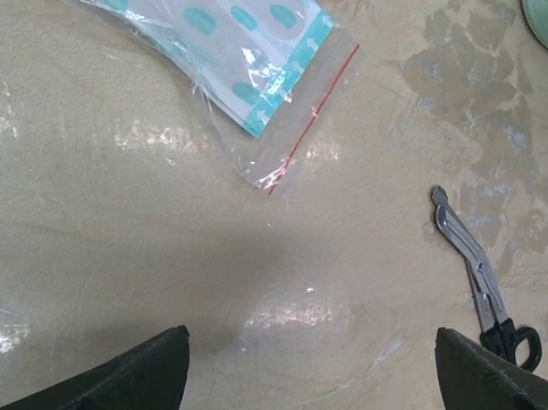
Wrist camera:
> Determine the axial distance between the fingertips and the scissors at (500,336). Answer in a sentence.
To be level with the scissors at (500,336), the gripper must still advance 0.07 metres.
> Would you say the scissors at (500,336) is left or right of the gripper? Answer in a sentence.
Horizontally, the scissors at (500,336) is offset from the gripper to the right.
